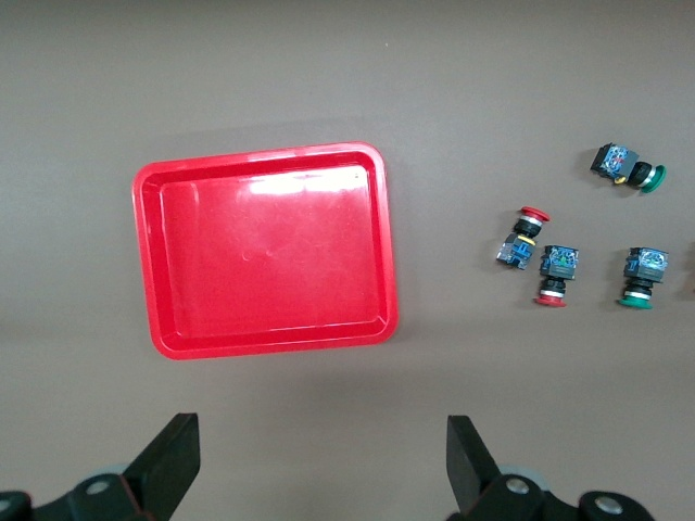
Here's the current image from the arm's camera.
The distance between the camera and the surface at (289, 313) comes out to 585 mm.
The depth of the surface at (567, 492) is 591 mm.
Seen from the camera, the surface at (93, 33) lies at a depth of 558 mm.
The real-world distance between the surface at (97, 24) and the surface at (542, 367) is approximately 760 mm.
